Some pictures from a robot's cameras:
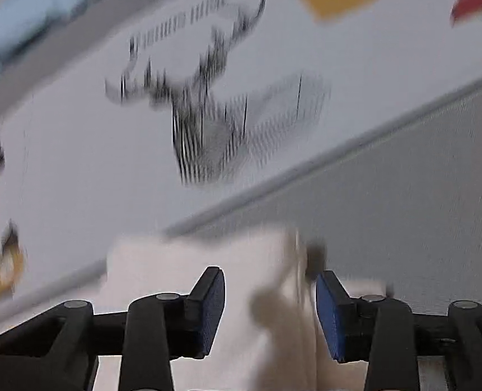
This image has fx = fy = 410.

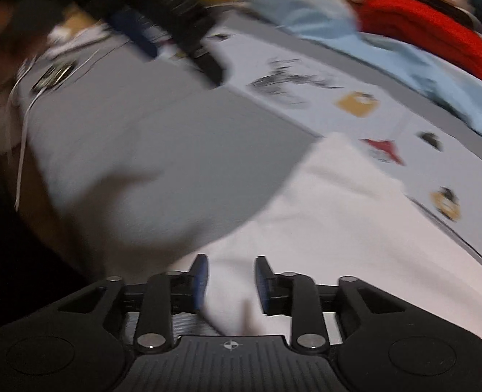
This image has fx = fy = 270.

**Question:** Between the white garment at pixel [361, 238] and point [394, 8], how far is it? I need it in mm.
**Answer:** 772

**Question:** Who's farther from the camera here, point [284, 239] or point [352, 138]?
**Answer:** point [352, 138]

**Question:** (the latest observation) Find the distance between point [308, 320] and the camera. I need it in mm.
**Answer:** 67

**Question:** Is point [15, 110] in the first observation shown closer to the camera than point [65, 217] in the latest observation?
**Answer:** No.

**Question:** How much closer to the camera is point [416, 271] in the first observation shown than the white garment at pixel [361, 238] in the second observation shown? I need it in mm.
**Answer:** 65

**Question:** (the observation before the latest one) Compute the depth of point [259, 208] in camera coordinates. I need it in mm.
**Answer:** 253

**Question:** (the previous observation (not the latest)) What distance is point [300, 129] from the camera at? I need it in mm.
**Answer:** 268

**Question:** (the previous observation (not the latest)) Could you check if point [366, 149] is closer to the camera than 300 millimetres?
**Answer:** Yes.

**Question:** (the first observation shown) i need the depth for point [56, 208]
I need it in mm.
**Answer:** 350

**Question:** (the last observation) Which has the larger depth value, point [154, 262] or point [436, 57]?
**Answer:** point [436, 57]

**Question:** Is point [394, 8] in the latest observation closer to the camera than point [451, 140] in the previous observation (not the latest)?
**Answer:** No.

